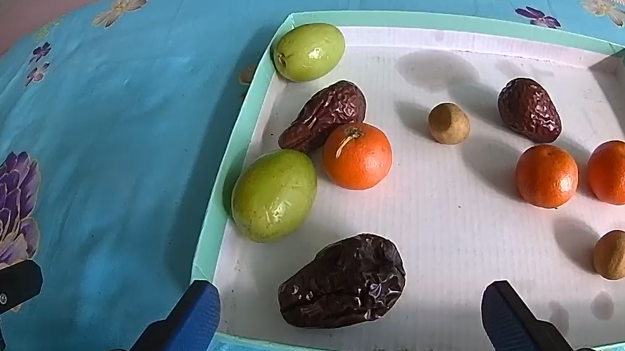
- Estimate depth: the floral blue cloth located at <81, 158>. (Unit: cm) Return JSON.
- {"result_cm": 22.4}
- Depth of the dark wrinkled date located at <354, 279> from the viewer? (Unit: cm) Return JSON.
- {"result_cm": 13.8}
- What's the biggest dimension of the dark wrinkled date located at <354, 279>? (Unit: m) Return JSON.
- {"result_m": 0.056}
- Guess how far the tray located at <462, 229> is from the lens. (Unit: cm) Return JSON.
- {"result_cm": 17.9}
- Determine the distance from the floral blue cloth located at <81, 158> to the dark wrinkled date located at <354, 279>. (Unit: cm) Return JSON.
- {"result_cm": 23.6}
